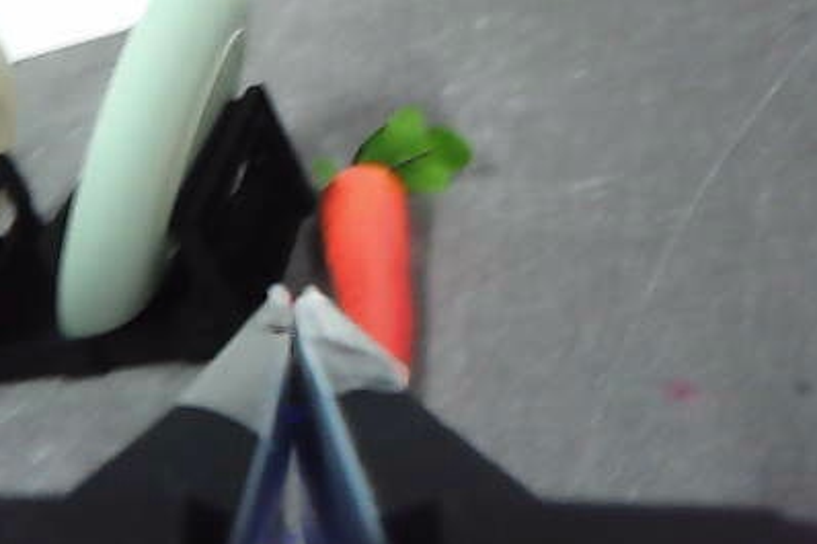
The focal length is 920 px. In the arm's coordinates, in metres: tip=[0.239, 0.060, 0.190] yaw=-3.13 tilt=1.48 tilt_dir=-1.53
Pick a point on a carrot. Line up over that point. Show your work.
Carrot: at (370, 249)
Where the gripper would land: below the picture
Error right in the picture ≈ -0.012 m
Error up in the picture ≈ 0.228 m
Picture right, in the arm's axes = (cos(yaw), sin(yaw)) = (cos(-3.13), sin(-3.13)) = (-1.000, -0.012)
Picture up, in the arm's axes = (-sin(yaw), cos(yaw)) = (0.012, -1.000)
Move = error right * picture right + error up * picture up = -0.012 * (-1.000, -0.012) + 0.228 * (0.012, -1.000) = (0.015, -0.228) m
Target = tip + move = (0.239, 0.060) + (0.015, -0.228) = (0.254, -0.168) m
Length of the move = sqrt(0.015^2 + (-0.228)^2) = 0.228 m
Lined up before moving (within 0.02 m)? 0.228 >= 0.02, so no
